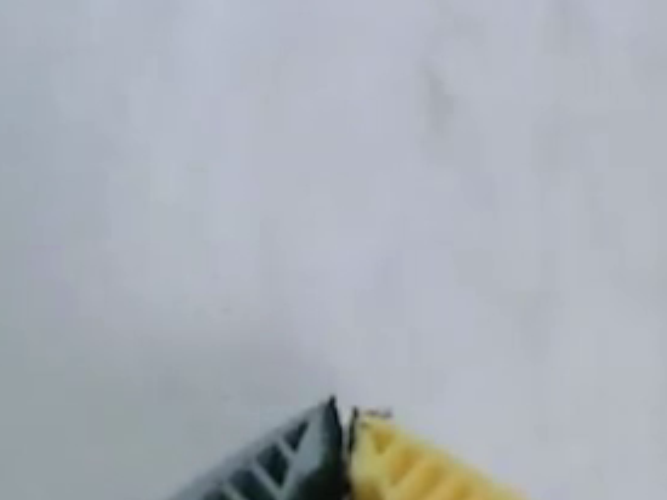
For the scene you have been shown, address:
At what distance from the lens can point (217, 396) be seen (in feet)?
0.533

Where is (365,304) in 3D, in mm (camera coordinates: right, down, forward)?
(5, 8, 161)

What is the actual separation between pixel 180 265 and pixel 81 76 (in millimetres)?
38

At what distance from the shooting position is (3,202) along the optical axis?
181mm

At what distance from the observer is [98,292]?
172 millimetres

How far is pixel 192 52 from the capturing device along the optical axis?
0.589ft

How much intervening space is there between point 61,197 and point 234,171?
29 mm

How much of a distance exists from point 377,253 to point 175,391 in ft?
0.119

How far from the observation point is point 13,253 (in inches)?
7.03

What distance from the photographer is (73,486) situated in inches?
6.46

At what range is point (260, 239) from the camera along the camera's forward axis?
0.168m

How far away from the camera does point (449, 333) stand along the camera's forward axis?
156 mm

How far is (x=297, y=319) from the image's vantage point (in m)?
0.163

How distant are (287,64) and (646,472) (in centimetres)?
8.3

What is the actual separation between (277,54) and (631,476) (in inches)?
3.33

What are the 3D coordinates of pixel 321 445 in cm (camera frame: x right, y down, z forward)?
(-0.1, 2.1, 11.8)

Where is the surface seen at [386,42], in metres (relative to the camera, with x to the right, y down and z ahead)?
(0.008, -0.033, 0.171)

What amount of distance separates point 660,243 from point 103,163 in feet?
0.288
